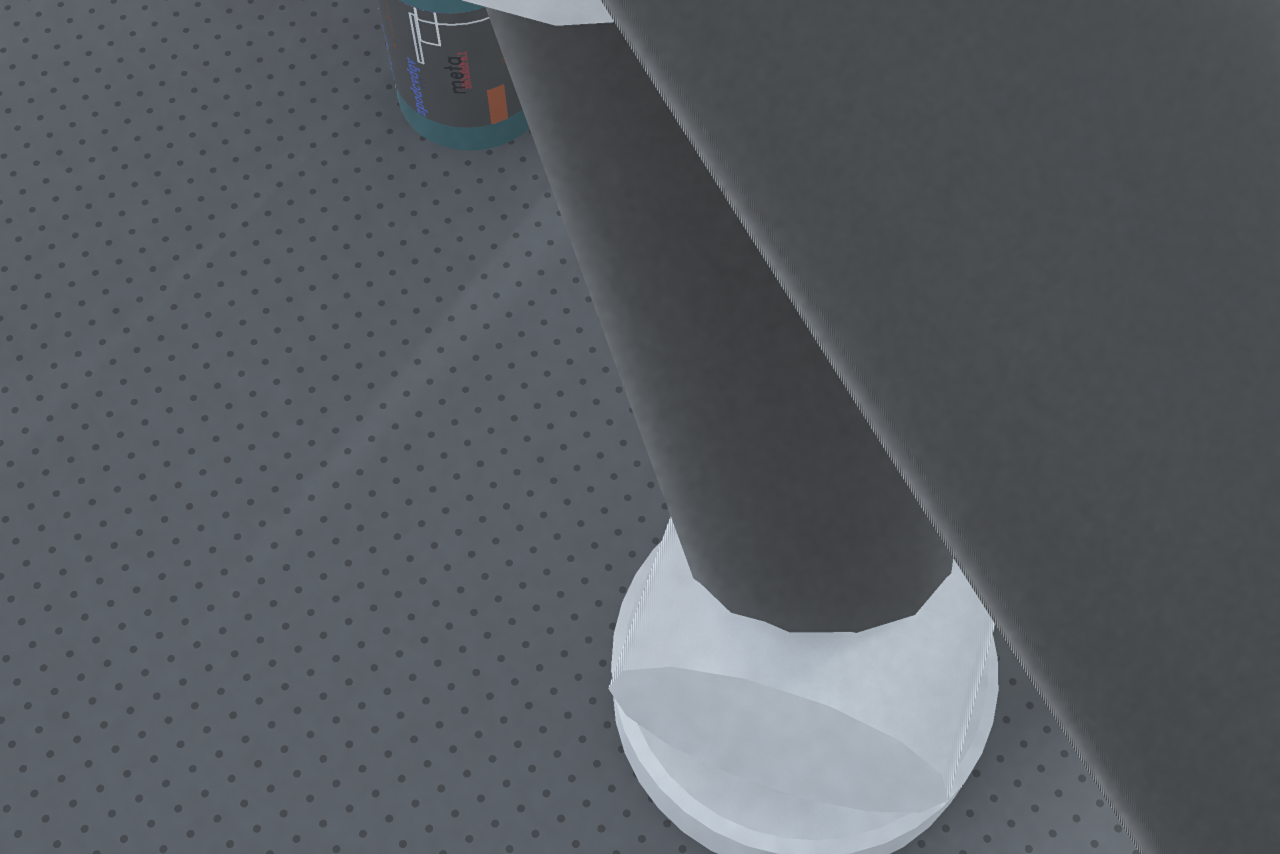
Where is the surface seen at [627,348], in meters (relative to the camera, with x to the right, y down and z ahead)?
(-0.002, -0.015, 0.326)

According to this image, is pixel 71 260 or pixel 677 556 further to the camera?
pixel 71 260

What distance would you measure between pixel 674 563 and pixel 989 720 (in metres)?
0.14

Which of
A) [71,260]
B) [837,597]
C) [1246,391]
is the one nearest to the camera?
[1246,391]

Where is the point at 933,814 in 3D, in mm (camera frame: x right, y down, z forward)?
(88, 116, 520)

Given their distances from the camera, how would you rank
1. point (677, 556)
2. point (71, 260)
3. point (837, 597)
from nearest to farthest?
point (837, 597)
point (677, 556)
point (71, 260)

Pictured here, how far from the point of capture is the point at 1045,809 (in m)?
0.55

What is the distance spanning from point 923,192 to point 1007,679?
0.44 meters

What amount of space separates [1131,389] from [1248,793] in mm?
35

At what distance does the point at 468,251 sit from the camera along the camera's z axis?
2.100ft

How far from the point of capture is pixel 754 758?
469 millimetres

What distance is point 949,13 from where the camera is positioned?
14.6cm

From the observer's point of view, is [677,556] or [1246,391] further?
[677,556]

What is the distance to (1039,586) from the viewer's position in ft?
0.52

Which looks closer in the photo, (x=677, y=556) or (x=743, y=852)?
(x=677, y=556)

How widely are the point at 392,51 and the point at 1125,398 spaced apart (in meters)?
0.52

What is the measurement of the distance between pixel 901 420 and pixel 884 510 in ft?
0.68

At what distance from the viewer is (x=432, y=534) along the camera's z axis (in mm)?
592

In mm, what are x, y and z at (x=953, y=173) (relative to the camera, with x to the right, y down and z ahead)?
(27, -22, 149)

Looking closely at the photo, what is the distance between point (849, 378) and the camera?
0.18m

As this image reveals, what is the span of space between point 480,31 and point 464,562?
0.598 feet

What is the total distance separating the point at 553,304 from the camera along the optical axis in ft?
2.07

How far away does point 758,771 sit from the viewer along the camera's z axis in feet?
1.57
